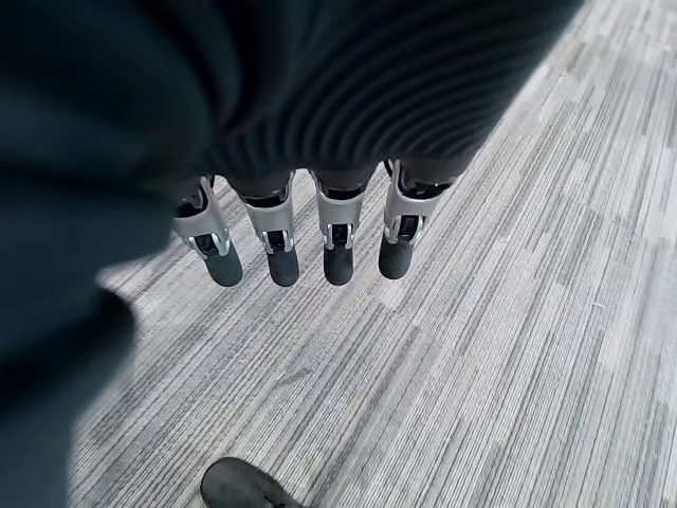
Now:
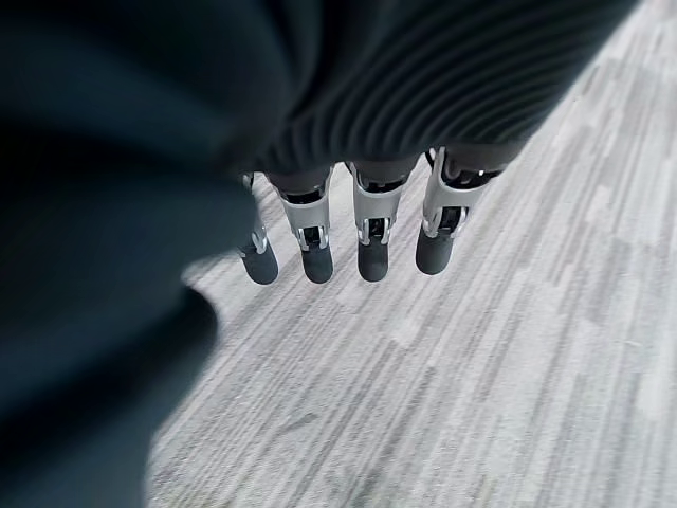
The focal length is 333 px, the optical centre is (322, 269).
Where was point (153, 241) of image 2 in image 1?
on the gripper
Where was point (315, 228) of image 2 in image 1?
moved
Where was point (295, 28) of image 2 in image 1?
moved
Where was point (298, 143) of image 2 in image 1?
on the gripper
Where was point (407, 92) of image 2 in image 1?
on the gripper
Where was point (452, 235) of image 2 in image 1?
moved
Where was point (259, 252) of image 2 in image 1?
moved
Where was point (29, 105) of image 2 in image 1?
on the gripper
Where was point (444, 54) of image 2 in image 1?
on the gripper
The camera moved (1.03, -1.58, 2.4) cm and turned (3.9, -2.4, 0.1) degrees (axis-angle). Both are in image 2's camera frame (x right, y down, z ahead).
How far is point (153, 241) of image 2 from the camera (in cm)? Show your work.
Match in image 1: it moves with the camera, so can't triangulate
Depth by eye ≈ 5.1 cm
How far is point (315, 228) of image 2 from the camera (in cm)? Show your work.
Match in image 1: it moved, so can't triangulate
Depth by eye ≈ 14.5 cm
